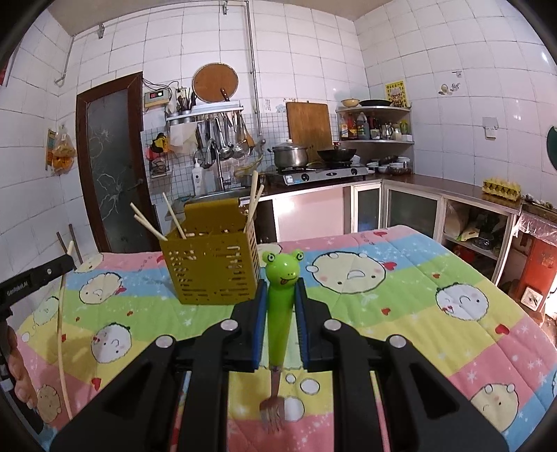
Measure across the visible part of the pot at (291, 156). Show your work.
Physical size ~ 23.4 cm
Edges: (273, 159), (307, 153)
Apparent size = sqrt((307 - 273)**2 + (159 - 153)**2) = 35 px
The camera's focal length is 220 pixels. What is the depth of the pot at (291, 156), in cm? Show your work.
Depth = focal length * physical size / apparent size = 220 * 23.4 / 35 = 147.1 cm
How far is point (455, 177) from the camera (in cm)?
132.9
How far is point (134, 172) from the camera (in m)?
1.359
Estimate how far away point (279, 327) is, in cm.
11.4
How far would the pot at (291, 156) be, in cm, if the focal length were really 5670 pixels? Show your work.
Depth = focal length * physical size / apparent size = 5670 * 23.4 / 35 = 3790.8 cm
